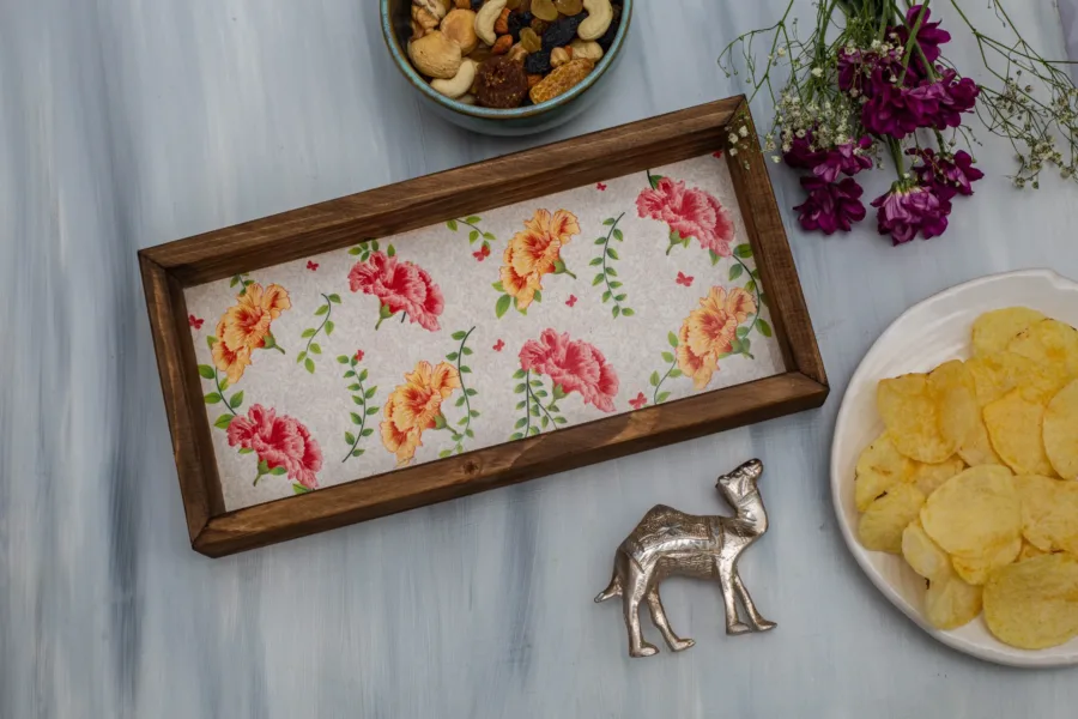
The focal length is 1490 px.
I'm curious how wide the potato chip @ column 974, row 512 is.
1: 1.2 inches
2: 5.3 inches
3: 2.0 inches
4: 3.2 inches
3
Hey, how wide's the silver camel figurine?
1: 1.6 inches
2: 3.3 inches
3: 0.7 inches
2
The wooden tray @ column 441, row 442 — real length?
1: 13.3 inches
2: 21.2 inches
1
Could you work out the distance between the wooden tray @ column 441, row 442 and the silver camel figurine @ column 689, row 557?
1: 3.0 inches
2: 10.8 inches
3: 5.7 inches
3
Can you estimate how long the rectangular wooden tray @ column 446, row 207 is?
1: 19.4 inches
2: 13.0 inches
2
